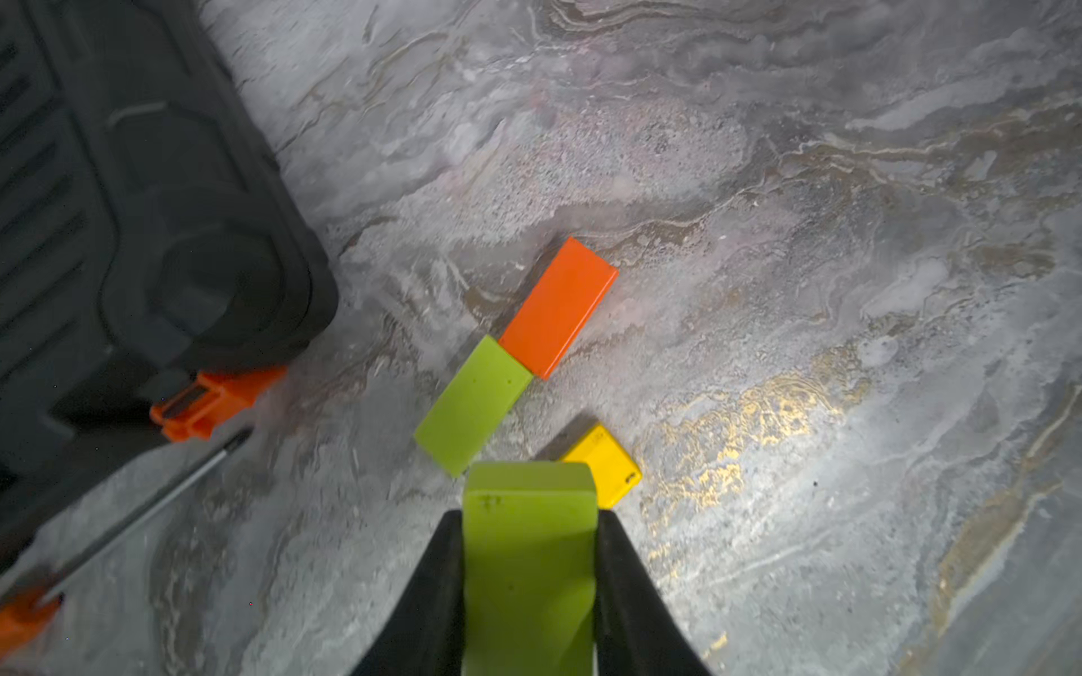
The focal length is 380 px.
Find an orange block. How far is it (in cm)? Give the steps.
Location: (558, 307)
Edge pixels: (520, 363), (595, 253)
Apparent size = sqrt((595 - 520)^2 + (363 - 253)^2) = 133 px
Real size ≈ 6.0 cm
Distance = focal length * real size / apparent size = 380 * 6.0 / 133 = 17.1 cm
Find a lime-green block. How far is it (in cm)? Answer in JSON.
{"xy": [530, 562], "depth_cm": 8.0}
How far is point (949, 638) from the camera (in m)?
0.158
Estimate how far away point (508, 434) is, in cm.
19.2
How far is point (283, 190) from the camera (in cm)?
19.9
